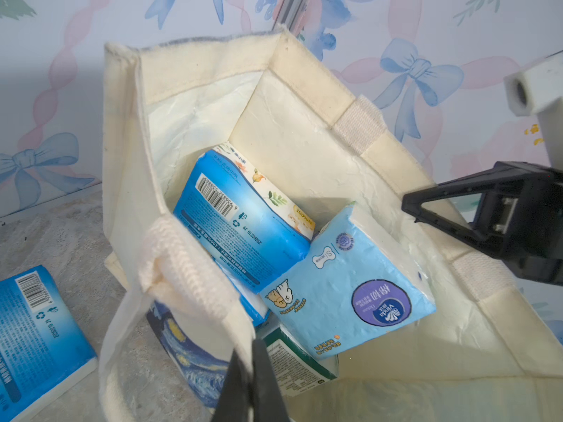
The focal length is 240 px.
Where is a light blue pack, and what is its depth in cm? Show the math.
Position in the image: (348, 292)
Edge pixels: (309, 250), (386, 333)
Apparent size = √((386 - 309)² + (333 - 250)²) = 113 px
Physical size ≈ 9.6 cm
Distance from the camera = focal length × physical size / apparent size = 240 × 9.6 / 113 = 20.4 cm
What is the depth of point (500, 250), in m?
0.190
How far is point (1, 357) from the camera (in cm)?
23.3
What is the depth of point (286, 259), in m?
0.220
